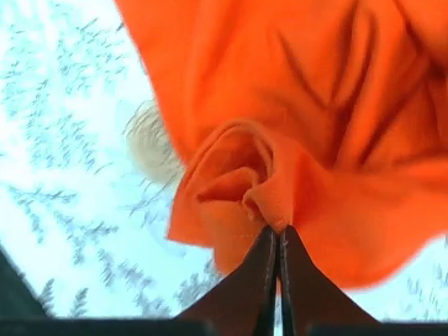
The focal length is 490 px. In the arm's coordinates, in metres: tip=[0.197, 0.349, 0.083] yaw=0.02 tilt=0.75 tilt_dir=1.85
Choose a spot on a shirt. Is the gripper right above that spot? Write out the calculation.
Shirt: pixel (382, 58)
Going straight down, the gripper lands at: (291, 223)
Error right in the picture ≈ 0.028 m
Error up in the picture ≈ 0.055 m
Picture right, in the arm's axes = (cos(yaw), sin(yaw)) = (cos(0.02), sin(0.02)) = (1.000, 0.020)
Picture up, in the arm's axes = (-sin(yaw), cos(yaw)) = (-0.020, 1.000)
Move = error right × picture right + error up × picture up = 0.028 × (1.000, 0.020) + 0.055 × (-0.020, 1.000) = (0.027, 0.056) m
New position = tip + move = (0.197, 0.349) + (0.027, 0.056) = (0.224, 0.405) m
Length of the move = √(0.027² + 0.056²) = 0.062 m
Lined up (within 0.02 m)? 0.062 ≥ 0.02, so no
